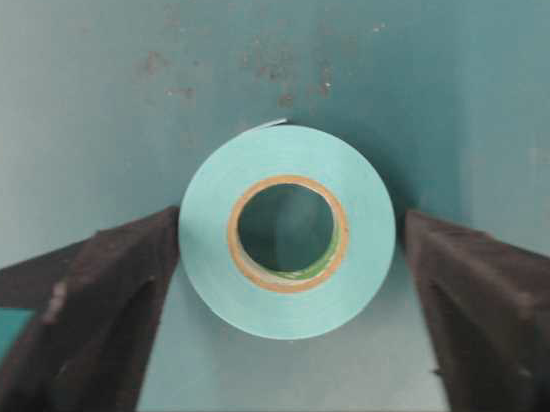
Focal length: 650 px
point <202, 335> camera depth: 18.2 cm
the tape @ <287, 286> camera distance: 16.8 cm
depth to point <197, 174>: 16.5 cm
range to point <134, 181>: 17.5 cm
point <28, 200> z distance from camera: 17.6 cm
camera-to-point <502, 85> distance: 17.3 cm
